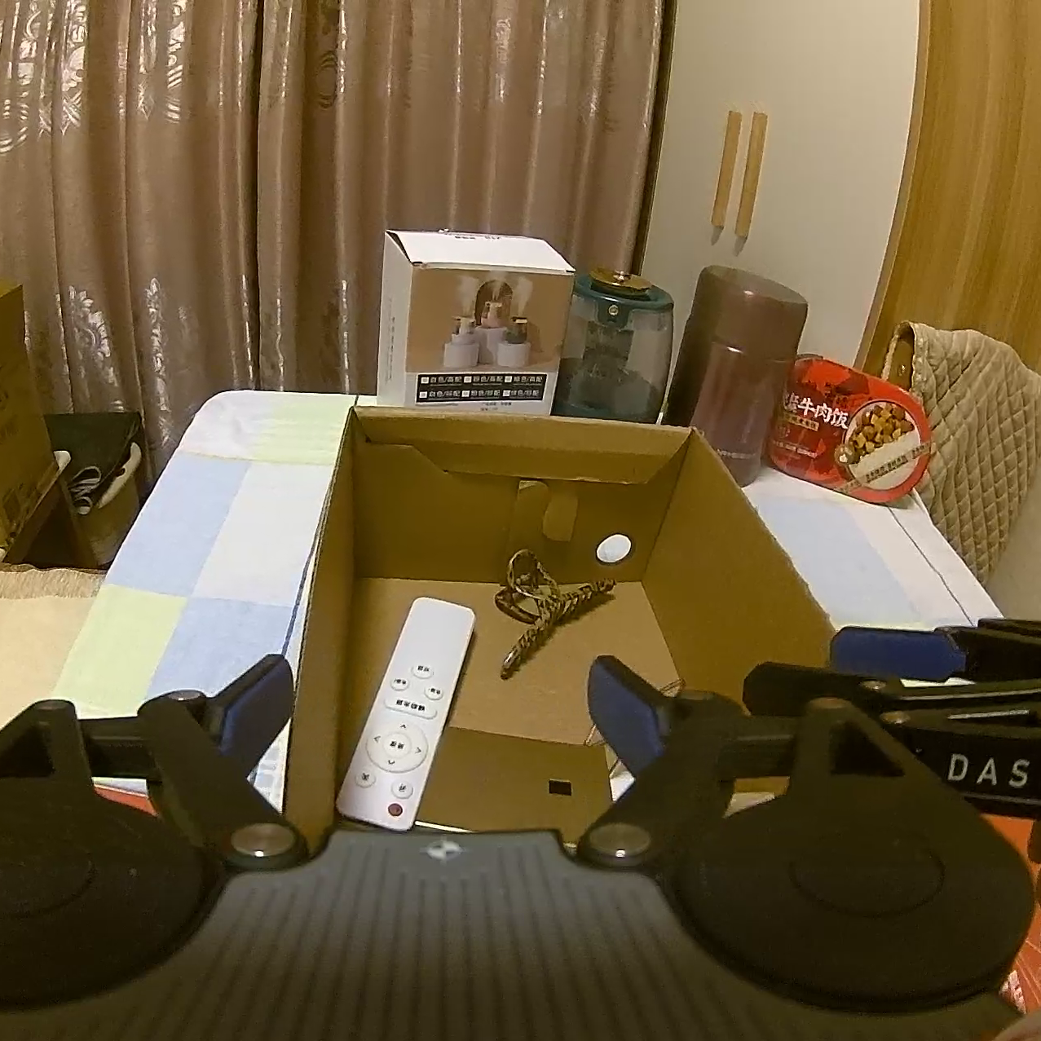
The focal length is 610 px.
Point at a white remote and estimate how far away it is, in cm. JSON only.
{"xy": [407, 706], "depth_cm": 31.1}
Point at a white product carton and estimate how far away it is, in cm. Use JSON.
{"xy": [476, 343], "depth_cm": 46.2}
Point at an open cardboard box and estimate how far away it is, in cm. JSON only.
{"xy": [321, 571], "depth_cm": 24.5}
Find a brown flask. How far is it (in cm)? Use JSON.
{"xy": [737, 368], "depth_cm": 48.6}
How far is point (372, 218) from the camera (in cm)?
126.3
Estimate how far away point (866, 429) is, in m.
0.525
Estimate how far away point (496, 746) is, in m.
0.298
